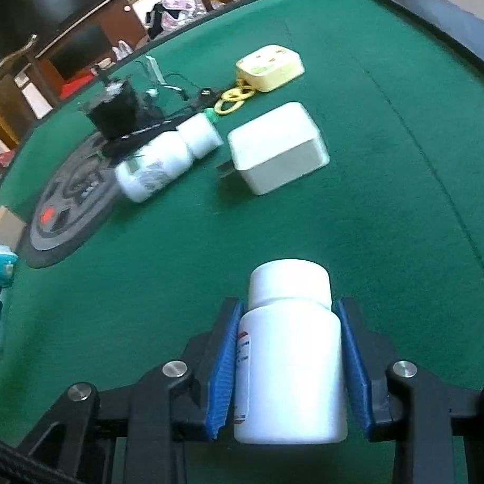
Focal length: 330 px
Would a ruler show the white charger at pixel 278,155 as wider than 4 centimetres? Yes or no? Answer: yes
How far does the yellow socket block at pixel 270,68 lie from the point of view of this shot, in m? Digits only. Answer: 0.256
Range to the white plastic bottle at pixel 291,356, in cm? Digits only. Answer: 8.9
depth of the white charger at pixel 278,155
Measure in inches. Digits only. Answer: 7.0
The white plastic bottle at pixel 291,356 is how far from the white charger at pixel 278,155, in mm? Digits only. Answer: 118
